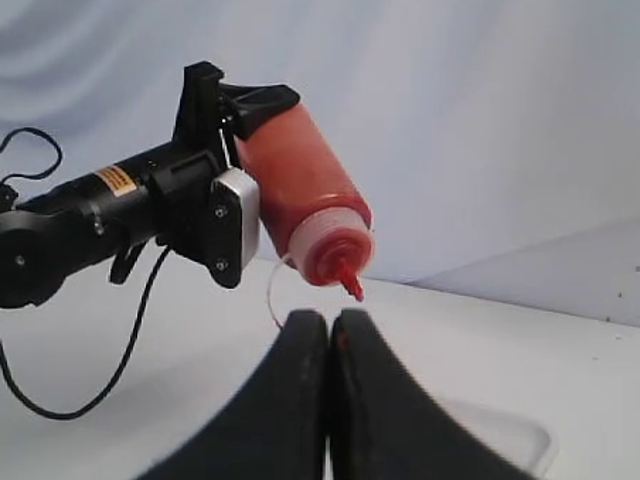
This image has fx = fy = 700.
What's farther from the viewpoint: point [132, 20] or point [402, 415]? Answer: Point [132, 20].
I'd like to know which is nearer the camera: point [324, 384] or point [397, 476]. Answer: It looks like point [397, 476] is nearer.
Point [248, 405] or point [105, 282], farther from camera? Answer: The farther one is point [105, 282].
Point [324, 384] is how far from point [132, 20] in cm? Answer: approx 105.8 cm
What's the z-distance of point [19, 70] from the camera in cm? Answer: Depth: 129.8 cm.
